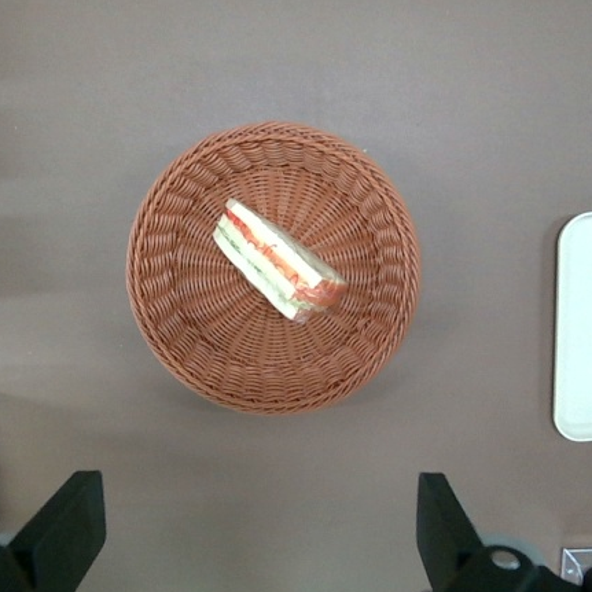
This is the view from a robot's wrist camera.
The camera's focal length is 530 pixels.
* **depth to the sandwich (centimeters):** 48.3
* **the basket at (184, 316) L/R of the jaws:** left
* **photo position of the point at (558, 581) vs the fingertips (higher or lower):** lower
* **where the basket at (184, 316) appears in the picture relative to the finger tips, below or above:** above
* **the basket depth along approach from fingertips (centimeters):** 42.1
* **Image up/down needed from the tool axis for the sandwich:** up
